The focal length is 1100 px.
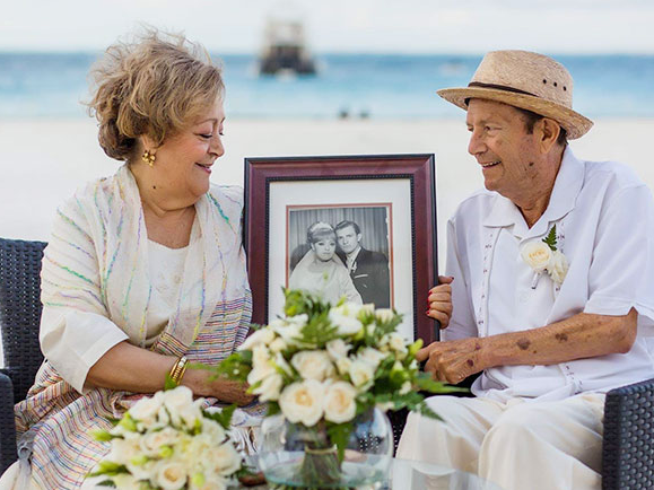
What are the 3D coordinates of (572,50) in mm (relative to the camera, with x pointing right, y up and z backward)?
(7025, 5584, -31550)

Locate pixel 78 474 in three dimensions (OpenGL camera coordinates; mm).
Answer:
(-709, -656, -3143)

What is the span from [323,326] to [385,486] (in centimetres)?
48

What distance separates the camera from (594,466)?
3.19 meters

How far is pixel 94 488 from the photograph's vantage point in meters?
3.04

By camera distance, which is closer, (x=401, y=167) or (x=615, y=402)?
(x=615, y=402)

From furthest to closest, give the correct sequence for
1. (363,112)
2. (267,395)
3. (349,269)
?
(363,112)
(349,269)
(267,395)

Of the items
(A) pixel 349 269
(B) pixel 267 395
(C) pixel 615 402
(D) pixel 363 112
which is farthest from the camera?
(D) pixel 363 112

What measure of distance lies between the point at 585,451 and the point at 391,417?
621 millimetres

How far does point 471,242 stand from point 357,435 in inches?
59.9

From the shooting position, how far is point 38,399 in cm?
341

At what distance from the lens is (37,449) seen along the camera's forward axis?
10.6 feet

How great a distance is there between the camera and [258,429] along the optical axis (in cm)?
332

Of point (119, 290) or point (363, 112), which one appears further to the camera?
point (363, 112)

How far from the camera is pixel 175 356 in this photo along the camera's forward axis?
344 cm

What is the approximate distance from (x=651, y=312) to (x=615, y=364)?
21 cm

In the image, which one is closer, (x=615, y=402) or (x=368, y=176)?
(x=615, y=402)

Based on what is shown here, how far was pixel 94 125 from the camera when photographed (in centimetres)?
1974

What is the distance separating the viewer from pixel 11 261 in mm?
3712

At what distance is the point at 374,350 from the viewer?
7.49ft

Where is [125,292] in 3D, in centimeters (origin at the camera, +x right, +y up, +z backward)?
(-63, -15, -342)

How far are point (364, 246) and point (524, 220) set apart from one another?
1.76 feet

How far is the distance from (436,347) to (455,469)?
1.63 feet
